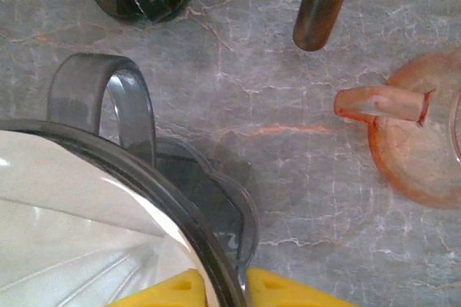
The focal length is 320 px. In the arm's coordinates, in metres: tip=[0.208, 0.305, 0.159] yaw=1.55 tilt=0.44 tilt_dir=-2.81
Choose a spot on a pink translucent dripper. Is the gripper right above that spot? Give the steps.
Pink translucent dripper: at (429, 145)
Spot straight below the gripper: (231, 284)
Gap right in the picture: about 0.115 m
Gap up in the picture: about 0.043 m
Picture right, in the arm's axes = (cos(yaw), sin(yaw)) = (cos(1.55), sin(1.55)) = (0.021, 1.000)
Picture up, in the arm's axes = (-sin(yaw), cos(yaw)) = (-1.000, 0.021)
Move = gap right * picture right + gap up * picture up = 0.115 * (0.021, 1.000) + 0.043 * (-1.000, 0.021) = (-0.041, 0.116) m
Goal = tip + move = (0.208, 0.305) + (-0.041, 0.116) = (0.167, 0.421) m
Length of the move = sqrt((-0.041)^2 + 0.116^2) = 0.123 m
Lined up (within 0.02 m)? 0.123 >= 0.02, so no
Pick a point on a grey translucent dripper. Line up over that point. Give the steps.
Grey translucent dripper: at (89, 65)
Spot straight below the gripper: (231, 284)
Gap right in the picture: about -0.037 m
Gap up in the picture: about 0.063 m
Picture right, in the arm's axes = (cos(yaw), sin(yaw)) = (cos(1.55), sin(1.55)) = (0.021, 1.000)
Picture up, in the arm's axes = (-sin(yaw), cos(yaw)) = (-1.000, 0.021)
Move = gap right * picture right + gap up * picture up = -0.037 * (0.021, 1.000) + 0.063 * (-1.000, 0.021) = (-0.064, -0.036) m
Goal = tip + move = (0.208, 0.305) + (-0.064, -0.036) = (0.144, 0.269) m
Length of the move = sqrt((-0.064)^2 + (-0.036)^2) = 0.073 m
Lined up already (within 0.02 m)? 0.073 >= 0.02, so no
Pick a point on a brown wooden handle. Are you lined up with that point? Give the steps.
Brown wooden handle: at (320, 10)
Spot straight below the gripper: (231, 284)
Gap right in the picture: about 0.035 m
Gap up in the picture: about 0.114 m
Picture right, in the arm's axes = (cos(yaw), sin(yaw)) = (cos(1.55), sin(1.55)) = (0.021, 1.000)
Picture up, in the arm's axes = (-sin(yaw), cos(yaw)) = (-1.000, 0.021)
Move = gap right * picture right + gap up * picture up = 0.035 * (0.021, 1.000) + 0.114 * (-1.000, 0.021) = (-0.113, 0.037) m
Goal = tip + move = (0.208, 0.305) + (-0.113, 0.037) = (0.095, 0.342) m
Length of the move = sqrt((-0.113)^2 + 0.037^2) = 0.119 m
Lined up (within 0.02 m)? 0.119 >= 0.02, so no
